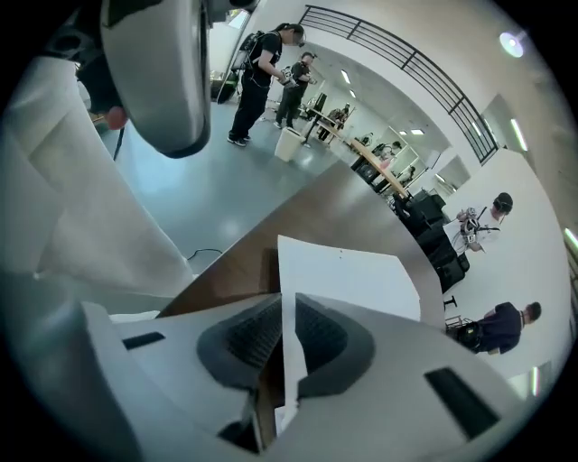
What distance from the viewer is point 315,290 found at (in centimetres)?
14.1

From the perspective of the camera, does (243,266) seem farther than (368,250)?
No

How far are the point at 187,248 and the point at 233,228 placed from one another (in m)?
0.377

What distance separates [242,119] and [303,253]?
2.142m

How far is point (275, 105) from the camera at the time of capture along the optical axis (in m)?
3.528

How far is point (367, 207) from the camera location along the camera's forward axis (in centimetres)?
36.9

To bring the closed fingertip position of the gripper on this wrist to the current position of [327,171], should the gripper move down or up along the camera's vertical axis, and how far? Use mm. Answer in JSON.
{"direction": "up", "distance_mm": 214}

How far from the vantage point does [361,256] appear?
19.0cm

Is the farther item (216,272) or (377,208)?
(377,208)

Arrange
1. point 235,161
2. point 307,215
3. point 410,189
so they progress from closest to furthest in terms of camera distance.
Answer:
point 307,215 → point 235,161 → point 410,189

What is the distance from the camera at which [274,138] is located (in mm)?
2327

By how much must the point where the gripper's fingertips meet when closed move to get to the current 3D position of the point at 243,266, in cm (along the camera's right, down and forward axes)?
(-4.0, -1.3, 3.0)

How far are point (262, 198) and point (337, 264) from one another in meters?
1.310

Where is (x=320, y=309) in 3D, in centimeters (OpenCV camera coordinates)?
(2.0, 5.1, 7.6)

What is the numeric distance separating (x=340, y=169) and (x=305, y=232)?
34.6 centimetres

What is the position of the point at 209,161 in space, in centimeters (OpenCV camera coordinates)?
(-86.6, -74.9, 130.9)

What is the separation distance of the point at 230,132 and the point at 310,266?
7.401 ft

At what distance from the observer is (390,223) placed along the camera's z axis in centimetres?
41.4

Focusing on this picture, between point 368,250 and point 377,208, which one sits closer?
point 368,250

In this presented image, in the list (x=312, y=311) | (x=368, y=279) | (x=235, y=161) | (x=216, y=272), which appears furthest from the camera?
(x=235, y=161)

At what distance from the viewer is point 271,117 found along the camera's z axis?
299.7 cm

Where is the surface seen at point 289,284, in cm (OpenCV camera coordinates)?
(0.2, 6.0, 14.0)

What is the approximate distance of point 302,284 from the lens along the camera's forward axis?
0.468 ft

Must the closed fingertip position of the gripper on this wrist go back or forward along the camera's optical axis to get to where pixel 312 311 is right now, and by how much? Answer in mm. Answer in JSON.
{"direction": "back", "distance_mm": 27}

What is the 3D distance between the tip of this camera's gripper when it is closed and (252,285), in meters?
0.038

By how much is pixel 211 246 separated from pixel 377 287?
0.995m

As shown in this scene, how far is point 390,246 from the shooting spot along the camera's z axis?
322 mm
